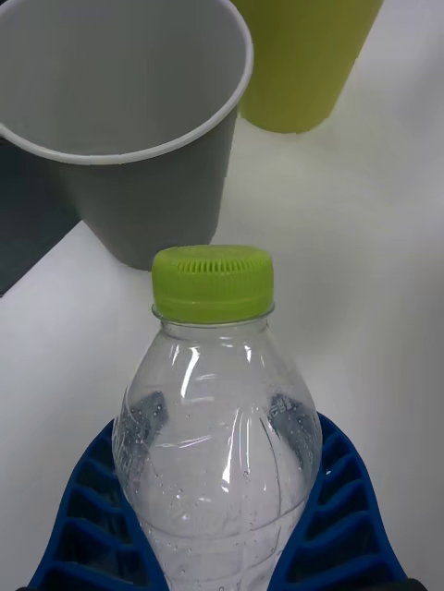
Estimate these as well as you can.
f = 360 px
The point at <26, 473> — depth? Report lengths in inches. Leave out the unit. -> 14.7
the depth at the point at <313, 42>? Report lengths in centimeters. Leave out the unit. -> 40.0
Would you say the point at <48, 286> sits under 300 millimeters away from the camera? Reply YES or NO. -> NO.
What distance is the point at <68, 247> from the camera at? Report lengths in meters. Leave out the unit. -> 0.465
